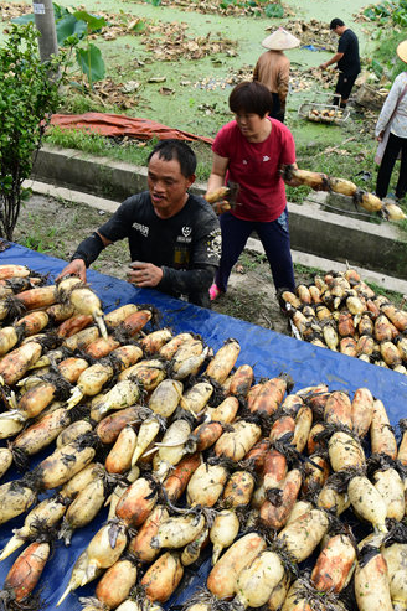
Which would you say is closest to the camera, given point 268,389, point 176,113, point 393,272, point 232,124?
point 268,389

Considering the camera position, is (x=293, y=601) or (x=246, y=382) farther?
(x=246, y=382)

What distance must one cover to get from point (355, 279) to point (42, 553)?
3266 mm

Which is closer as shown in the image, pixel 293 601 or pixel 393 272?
pixel 293 601

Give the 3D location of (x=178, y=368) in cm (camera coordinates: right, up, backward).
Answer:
(-12, -31, -244)

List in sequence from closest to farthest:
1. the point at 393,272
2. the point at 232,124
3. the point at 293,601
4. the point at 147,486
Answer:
1. the point at 293,601
2. the point at 147,486
3. the point at 232,124
4. the point at 393,272

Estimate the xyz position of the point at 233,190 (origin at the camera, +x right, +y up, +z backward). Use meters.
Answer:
(0.24, 0.90, -3.93)

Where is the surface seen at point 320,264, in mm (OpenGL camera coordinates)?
(1218, 424, -5178)

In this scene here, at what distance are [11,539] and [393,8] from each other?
16547 millimetres

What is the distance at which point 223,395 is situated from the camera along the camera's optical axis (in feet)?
7.89

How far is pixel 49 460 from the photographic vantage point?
1996 millimetres

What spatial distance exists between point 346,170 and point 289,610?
5.90 metres

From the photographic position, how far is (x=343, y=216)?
5.48 meters

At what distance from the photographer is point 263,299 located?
4.81 meters

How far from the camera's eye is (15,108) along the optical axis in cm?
381

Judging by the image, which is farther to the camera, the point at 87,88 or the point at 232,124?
the point at 87,88

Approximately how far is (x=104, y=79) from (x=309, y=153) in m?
4.35

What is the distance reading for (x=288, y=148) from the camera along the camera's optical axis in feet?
12.1

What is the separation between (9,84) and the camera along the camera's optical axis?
381 centimetres

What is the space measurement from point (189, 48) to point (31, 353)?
9989 millimetres

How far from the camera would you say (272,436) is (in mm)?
2138

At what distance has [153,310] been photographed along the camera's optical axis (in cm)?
290

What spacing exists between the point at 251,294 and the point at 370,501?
317 cm
